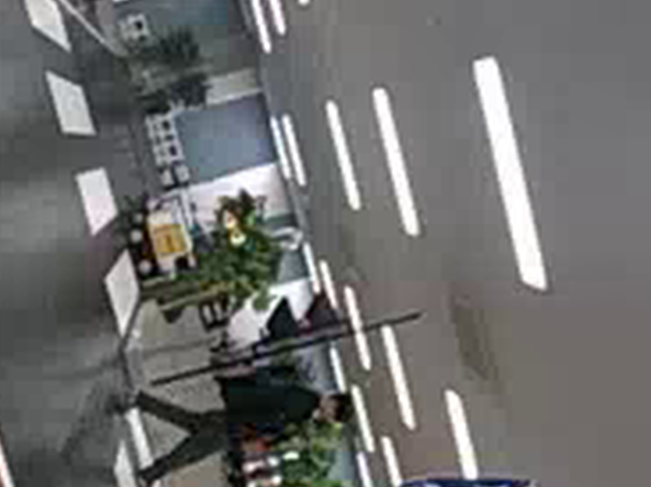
[request] please estimate depth for point x=183, y=87
Options: 4.2 m | 10.4 m | 6.6 m
[reply] 10.4 m
[request] What is the depth value of point x=389, y=69?
Options: 3.9 m | 6.2 m
[reply] 6.2 m
[request] Is point x=104, y=225 more distant from the camera than 3 m?
Options: Yes | No
[reply] Yes
[request] Is point x=606, y=147 or is point x=417, y=396 the farther one from the camera?
Options: point x=417, y=396 | point x=606, y=147
[reply] point x=417, y=396
[request] Give me the depth of point x=471, y=51.
Options: 8.4 m | 15.8 m | 2.4 m | 4.5 m
[reply] 4.5 m
[request] is point x=581, y=72 closer than 8 m to the camera
Options: No | Yes
[reply] Yes
[request] what is distance between point x=471, y=51 and point x=104, y=225
Options: 9.0 m | 1.0 m | 4.3 m | 2.1 m
[reply] 4.3 m
